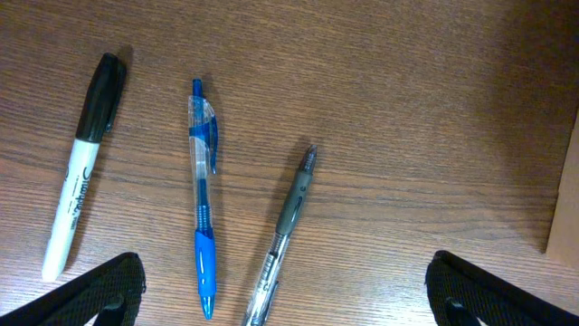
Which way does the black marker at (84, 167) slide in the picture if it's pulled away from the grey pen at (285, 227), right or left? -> left
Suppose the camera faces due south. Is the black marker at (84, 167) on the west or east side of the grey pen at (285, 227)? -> east
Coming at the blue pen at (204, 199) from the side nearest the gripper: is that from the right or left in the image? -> right
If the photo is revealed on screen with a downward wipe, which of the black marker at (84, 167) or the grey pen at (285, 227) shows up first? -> the black marker
